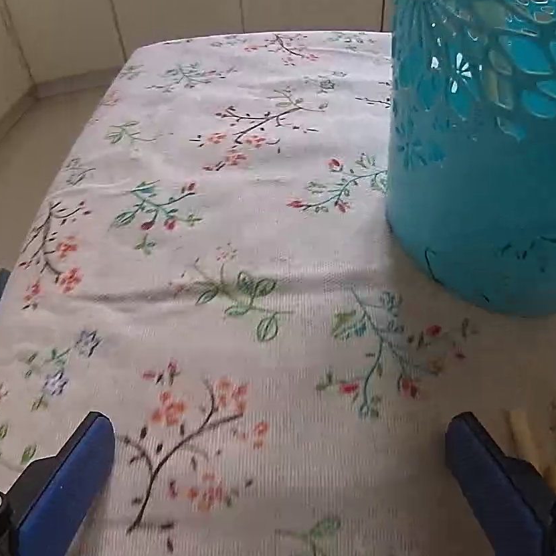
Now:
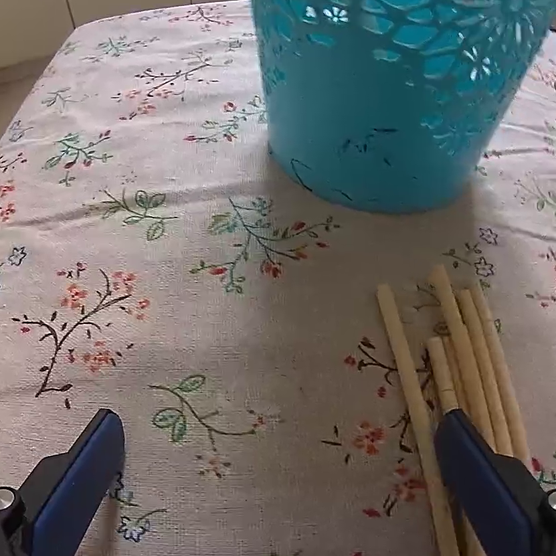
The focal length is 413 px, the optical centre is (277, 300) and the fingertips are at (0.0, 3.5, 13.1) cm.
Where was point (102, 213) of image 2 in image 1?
[195, 298]
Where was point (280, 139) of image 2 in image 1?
[413, 223]
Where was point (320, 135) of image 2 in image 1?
[474, 233]
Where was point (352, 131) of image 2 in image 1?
[517, 236]
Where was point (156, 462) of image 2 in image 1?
out of view
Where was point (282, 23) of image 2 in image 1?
[456, 96]
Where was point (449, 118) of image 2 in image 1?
out of view
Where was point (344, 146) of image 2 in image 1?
[502, 250]
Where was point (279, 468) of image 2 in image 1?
out of view
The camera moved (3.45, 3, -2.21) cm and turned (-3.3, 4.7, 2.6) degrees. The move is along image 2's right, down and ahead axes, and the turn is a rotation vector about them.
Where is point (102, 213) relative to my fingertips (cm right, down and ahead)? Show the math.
In image 1: (195, 298)
Lens distortion: too large to triangulate
Estimated depth ≈ 16.3 cm
Right of the camera ≈ -7.5 cm
Down from the camera ≈ -3.7 cm
From the fingertips = (right, down, depth) - fingertips = (-7.5, -3.7, 16.3) - (0.0, 3.5, 13.1) = (-7.5, -7.2, 3.2) cm
Would the fingertips close on that exact spot? no
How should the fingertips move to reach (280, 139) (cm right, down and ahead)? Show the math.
In image 1: (413, 223)
Lens distortion: small
With the camera's turn undone = (413, 223) rotated by (3.3, -4.7, -2.6) degrees = (374, 195)
Disparity in x = 374 - 280 = 94 px
Pixels from centre = 374 - 277 = 97 px
Depth = (focal length * move right - pixels from centre * move ahead) / disparity = (413 * 3.45 - 97 * (-2.21)) / 94 = (1424.85 - (-214.37)) / 94 = 1639.22 / 94 = 17.4 cm
Right of the camera ≈ 0.1 cm
Down from the camera ≈ -7.1 cm
From the fingertips = (right, down, depth) - fingertips = (0.1, -7.1, 17.4) - (0.0, 3.5, 13.1) = (0.1, -10.6, 4.3) cm
Would the fingertips close on that exact spot? no
